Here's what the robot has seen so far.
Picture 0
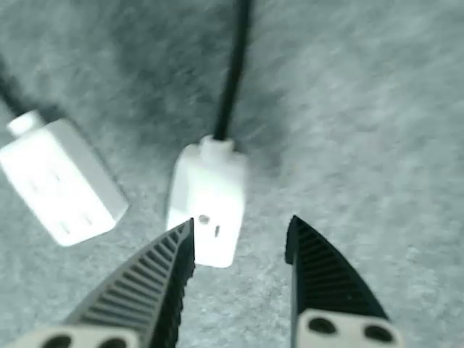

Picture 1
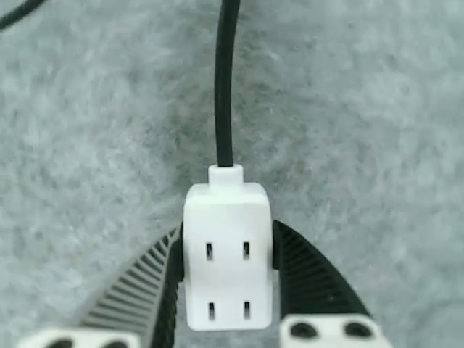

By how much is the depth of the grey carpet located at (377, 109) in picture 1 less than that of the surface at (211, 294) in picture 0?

3.2 cm

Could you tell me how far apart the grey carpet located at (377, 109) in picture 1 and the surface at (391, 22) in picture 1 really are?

3.6 cm

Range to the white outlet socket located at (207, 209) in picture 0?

13.1 cm

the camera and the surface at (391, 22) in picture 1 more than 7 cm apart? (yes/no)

yes

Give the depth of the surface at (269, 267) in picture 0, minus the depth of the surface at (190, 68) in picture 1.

2.7 cm

